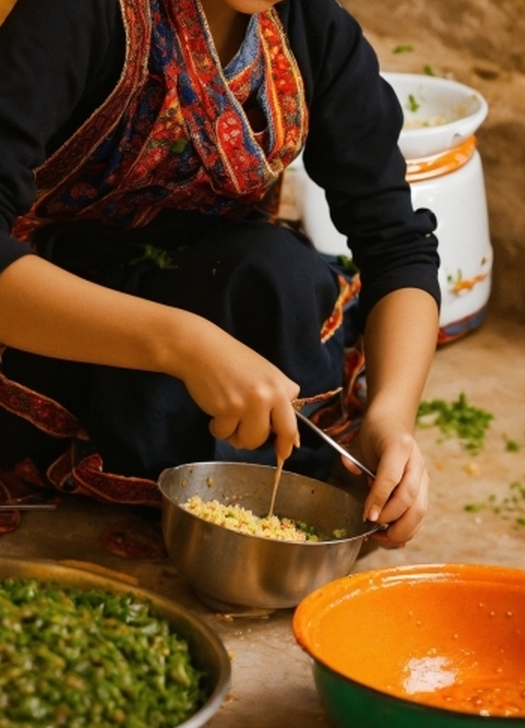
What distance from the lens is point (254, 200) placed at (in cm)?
267

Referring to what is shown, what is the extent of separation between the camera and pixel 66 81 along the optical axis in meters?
2.25

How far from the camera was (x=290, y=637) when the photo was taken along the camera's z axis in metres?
2.30

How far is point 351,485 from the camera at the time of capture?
9.26ft

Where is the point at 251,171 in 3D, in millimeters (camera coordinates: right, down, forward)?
(-19, -332, 2512)

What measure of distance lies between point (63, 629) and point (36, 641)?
4 cm

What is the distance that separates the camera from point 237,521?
2.30 m

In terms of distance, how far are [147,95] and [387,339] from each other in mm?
579

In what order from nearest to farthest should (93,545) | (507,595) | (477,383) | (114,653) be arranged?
(114,653) → (507,595) → (93,545) → (477,383)

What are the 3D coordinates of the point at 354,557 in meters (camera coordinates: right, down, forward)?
(0.14, 0.30, 2.27)

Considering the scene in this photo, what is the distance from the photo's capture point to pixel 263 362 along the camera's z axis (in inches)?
80.1

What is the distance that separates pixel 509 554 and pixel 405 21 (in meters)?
1.67

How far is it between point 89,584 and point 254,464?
496 millimetres

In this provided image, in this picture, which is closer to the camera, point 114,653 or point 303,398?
point 114,653

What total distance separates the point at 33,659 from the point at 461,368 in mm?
1993

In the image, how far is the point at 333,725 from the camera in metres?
1.99

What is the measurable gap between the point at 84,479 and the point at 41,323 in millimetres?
538

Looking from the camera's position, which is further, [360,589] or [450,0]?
[450,0]

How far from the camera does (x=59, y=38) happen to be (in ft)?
7.27

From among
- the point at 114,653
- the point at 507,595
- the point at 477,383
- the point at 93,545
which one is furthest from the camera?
the point at 477,383

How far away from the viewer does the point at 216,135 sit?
244 centimetres

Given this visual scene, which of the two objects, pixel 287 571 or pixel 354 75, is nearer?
pixel 287 571

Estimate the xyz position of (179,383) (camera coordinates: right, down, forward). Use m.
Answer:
(-0.14, 0.03, 2.46)
